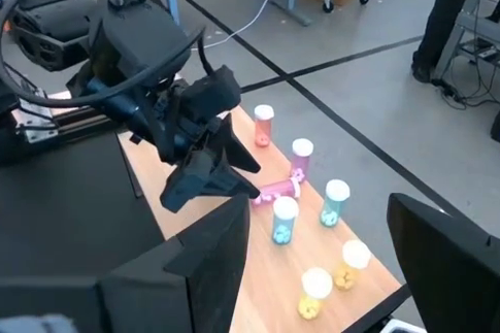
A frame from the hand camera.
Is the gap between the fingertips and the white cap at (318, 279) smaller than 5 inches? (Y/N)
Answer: N
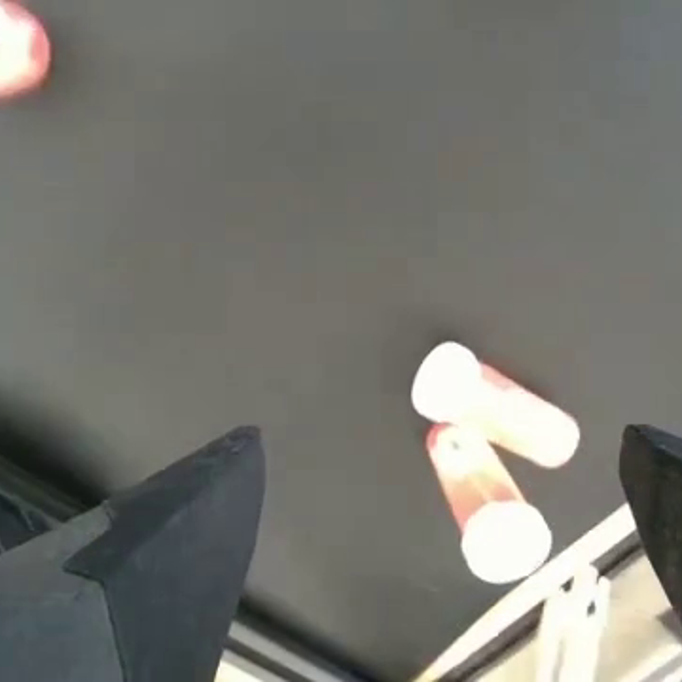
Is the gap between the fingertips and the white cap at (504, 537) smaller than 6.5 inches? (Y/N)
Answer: Y
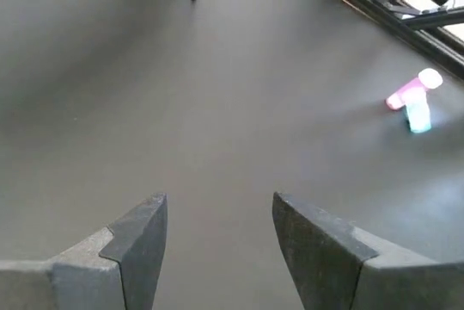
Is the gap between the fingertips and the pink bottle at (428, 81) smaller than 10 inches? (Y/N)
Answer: N
